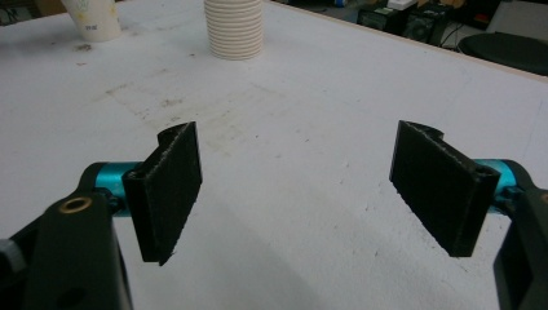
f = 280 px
How far into the scene is point (526,248), counting from the camera?
6.2 cm
what is distance of point (336,177) to the camera
21.6 cm
What's the length of the vector from point (21,58) to point (463,172)?
49.4 cm
Assess if point (396,173) is at a larger distance from the camera than point (463,172). Return a boolean.
true
How far do you reckon point (336,177) is from point (526,248)?
15.4 cm
Need the farther of point (42,196) and point (113,204) from the camera.
point (42,196)
Give the depth of point (21,58) relative to the camera.
36.3 cm
What's the straight distance from point (42,196) over to point (113,204)?
17.3 cm
